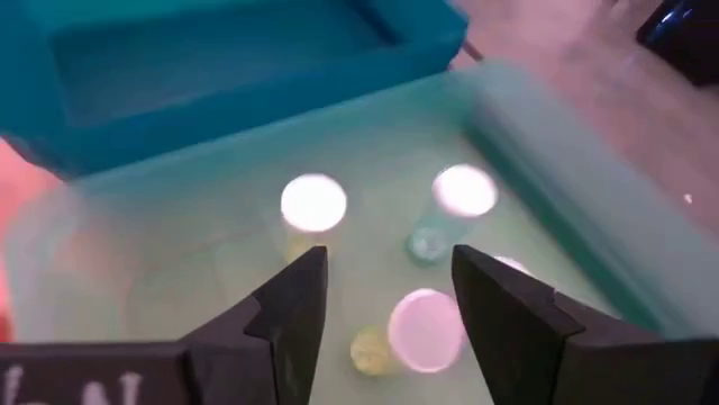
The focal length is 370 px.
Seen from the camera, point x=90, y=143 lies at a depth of 146 millimetres.
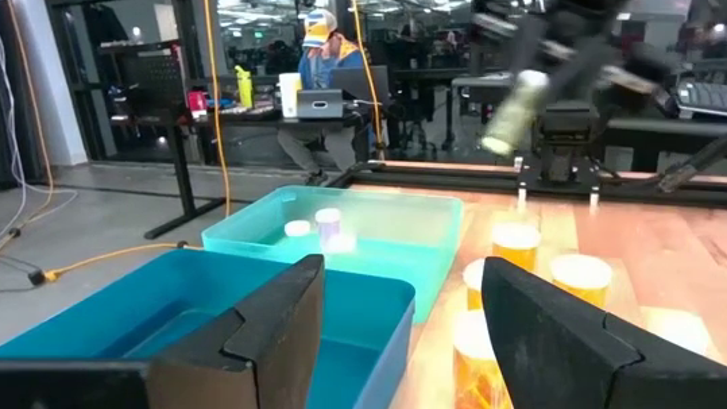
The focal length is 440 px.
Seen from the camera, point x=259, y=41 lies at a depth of 3726 millimetres.
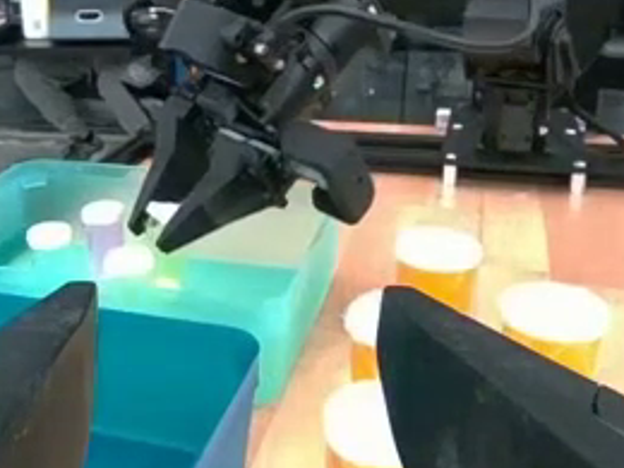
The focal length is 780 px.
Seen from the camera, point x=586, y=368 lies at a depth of 401 millimetres.
